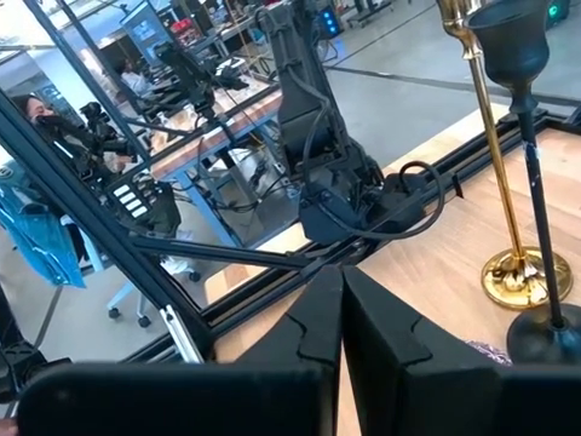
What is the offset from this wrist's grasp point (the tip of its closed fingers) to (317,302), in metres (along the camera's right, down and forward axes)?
(-0.010, -0.001, -0.029)

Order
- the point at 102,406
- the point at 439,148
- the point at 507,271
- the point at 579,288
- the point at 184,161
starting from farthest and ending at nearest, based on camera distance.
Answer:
the point at 184,161
the point at 439,148
the point at 579,288
the point at 507,271
the point at 102,406

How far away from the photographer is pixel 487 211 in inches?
15.58

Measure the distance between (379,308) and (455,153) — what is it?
756 millimetres

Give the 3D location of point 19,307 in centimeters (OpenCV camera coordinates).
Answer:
(-240.2, 79.2, 358.1)

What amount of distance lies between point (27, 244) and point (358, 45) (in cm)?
439.4

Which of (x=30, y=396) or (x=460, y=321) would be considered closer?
(x=30, y=396)

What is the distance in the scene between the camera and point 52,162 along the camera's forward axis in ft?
1.649

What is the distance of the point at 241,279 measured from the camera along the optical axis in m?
0.774

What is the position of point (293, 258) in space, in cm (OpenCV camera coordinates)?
(0.6, 6.8, 66.4)

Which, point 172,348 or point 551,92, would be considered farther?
point 551,92

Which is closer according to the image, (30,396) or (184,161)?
(30,396)

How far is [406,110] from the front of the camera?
122.45 inches

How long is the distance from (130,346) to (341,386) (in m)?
2.147

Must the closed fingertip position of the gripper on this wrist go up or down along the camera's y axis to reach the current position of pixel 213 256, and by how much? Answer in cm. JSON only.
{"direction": "down", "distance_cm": 4.1}

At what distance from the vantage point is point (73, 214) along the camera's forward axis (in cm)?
53.2

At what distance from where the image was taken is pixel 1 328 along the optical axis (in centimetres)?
59.1

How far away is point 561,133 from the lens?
25.96 inches

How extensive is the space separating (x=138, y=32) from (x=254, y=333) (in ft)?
9.955

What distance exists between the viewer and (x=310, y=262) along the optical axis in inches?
26.48

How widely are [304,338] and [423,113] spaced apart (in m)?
3.143

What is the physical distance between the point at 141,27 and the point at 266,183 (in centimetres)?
156.0

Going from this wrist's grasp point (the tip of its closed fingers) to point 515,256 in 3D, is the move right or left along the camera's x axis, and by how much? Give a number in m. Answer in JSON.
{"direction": "right", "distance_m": 0.167}

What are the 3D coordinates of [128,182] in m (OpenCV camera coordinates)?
(-0.752, -0.167, 1.865)

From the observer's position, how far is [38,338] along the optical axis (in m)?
2.948

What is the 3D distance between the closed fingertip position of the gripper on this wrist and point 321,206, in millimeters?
380

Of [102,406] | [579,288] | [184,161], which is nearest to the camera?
[102,406]
